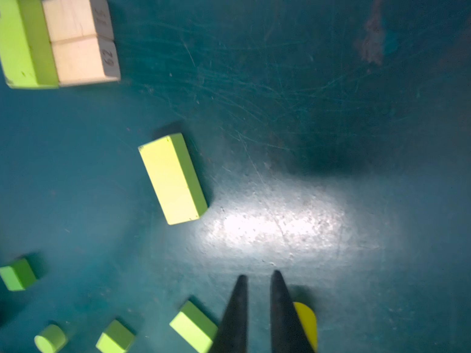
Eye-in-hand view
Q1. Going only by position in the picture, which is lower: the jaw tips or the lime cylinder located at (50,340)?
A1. the lime cylinder located at (50,340)

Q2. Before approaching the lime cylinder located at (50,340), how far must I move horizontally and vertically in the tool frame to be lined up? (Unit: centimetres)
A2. left by 25.6 cm, then down by 21.2 cm

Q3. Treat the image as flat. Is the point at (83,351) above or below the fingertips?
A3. below

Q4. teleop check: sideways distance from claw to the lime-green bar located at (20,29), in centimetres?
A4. left by 15.3 cm

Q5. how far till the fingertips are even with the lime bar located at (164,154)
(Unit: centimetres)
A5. about 7.4 cm

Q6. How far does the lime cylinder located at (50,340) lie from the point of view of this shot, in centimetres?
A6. about 26.0 cm

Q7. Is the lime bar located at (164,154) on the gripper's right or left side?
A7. left

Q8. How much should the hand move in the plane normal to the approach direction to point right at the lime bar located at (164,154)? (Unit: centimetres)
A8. left by 6.2 cm, then up by 3.0 cm

